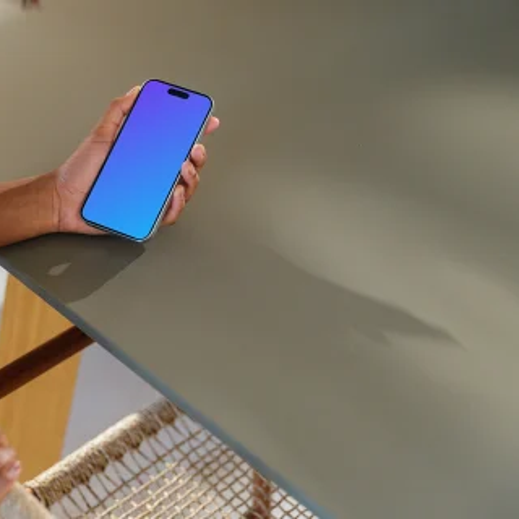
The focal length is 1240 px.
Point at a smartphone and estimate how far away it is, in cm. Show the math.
Position in the image: (146, 161)
Opposite edges: (109, 231), (184, 88)
Span in the image = √((184 - 109)² + (231 - 88)²) = 161 px
Actual span ≈ 14.2 cm
Depth = focal length · actual span / span in the image = 1240 · 14.2 / 161 = 109.4 cm
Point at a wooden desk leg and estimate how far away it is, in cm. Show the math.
Position in the image: (41, 394)
Opposite edges: (18, 281), (39, 472)
Span in the image = √((39 - 18)² + (472 - 281)²) = 192 px
Actual span ≈ 23.7 cm
Depth = focal length · actual span / span in the image = 1240 · 23.7 / 192 = 153.1 cm
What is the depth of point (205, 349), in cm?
99.8
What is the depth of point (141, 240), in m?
1.068
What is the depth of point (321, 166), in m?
1.146
